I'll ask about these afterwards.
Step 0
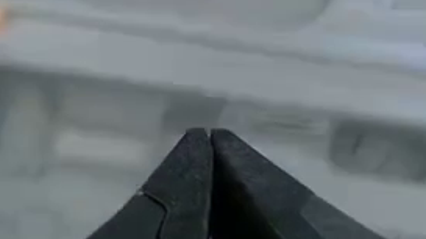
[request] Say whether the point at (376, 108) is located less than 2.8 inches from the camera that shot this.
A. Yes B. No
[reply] B
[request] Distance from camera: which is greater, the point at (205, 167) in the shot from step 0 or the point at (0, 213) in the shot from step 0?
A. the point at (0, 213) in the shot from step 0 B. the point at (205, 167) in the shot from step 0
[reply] A
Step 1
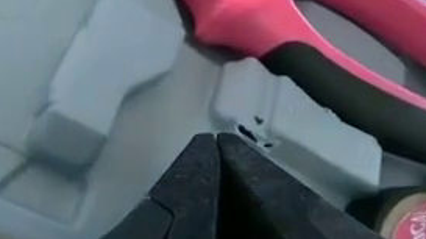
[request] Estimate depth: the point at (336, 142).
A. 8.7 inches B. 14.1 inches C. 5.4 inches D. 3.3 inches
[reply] C
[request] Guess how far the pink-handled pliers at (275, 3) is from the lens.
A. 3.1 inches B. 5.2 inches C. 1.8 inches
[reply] B
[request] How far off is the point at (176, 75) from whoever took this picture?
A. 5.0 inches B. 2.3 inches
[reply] A
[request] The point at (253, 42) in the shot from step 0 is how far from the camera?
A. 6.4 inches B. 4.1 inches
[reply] A
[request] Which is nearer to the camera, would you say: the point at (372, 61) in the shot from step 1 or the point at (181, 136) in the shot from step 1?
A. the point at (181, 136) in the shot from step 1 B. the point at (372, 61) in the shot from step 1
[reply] A
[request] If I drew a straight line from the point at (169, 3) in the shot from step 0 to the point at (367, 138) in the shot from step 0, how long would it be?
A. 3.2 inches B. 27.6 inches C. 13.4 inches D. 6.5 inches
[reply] A
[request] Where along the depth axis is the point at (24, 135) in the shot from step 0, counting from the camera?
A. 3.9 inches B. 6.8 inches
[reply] B
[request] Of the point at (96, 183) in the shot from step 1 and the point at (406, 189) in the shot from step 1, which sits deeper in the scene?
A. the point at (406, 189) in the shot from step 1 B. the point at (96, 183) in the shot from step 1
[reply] A
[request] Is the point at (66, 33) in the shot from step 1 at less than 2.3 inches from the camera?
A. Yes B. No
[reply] B
